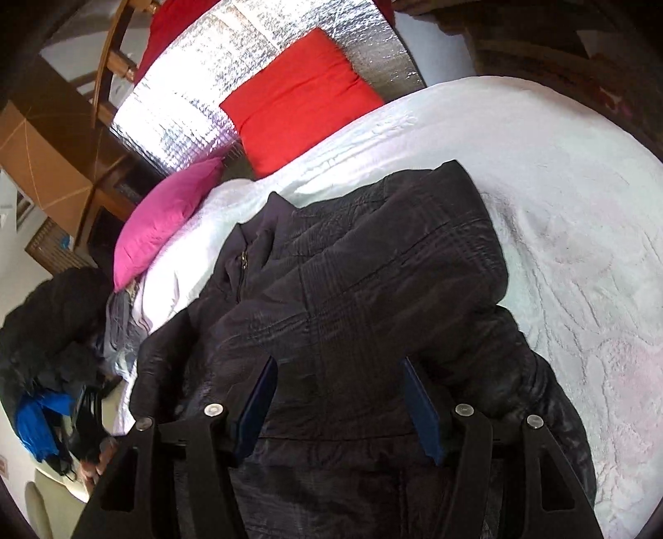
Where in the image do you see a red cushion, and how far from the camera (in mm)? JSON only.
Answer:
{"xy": [298, 100], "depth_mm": 515}

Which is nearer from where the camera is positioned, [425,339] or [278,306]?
[425,339]

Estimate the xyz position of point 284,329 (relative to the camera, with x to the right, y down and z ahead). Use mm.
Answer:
(-44, 34, 216)

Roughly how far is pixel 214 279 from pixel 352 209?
25.3cm

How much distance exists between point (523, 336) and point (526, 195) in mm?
145

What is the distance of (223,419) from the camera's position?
0.219 feet

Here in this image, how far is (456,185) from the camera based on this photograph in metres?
0.157

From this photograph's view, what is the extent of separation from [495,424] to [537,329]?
0.098 m

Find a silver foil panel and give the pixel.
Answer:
(199,87)

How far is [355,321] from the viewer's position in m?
0.174

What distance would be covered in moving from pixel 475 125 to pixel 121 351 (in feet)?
3.054

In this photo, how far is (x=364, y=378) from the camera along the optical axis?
14.7 centimetres

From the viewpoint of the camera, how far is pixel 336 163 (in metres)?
0.368

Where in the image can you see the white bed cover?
(580,207)

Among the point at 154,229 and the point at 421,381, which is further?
the point at 154,229

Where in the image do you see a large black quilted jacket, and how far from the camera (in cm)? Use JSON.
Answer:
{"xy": [352, 290], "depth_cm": 18.9}

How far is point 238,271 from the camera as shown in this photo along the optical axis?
0.329 metres

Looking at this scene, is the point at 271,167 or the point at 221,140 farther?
the point at 221,140

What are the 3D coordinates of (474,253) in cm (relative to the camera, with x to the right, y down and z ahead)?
(8.0, -2.2, 13.0)

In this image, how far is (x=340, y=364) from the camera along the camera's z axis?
16.3 centimetres

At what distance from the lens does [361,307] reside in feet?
0.578

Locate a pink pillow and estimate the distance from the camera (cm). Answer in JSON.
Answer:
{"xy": [162, 216], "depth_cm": 44.1}
